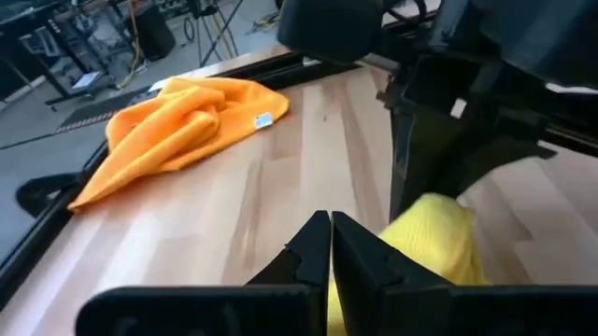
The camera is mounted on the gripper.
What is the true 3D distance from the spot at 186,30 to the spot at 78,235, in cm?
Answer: 482
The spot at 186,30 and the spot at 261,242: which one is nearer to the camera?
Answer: spot at 261,242
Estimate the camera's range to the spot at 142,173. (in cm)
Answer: 33
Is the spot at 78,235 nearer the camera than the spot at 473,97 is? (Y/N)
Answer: N
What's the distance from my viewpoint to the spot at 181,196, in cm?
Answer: 31
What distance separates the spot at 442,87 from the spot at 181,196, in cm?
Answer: 26
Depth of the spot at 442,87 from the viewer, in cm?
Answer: 13
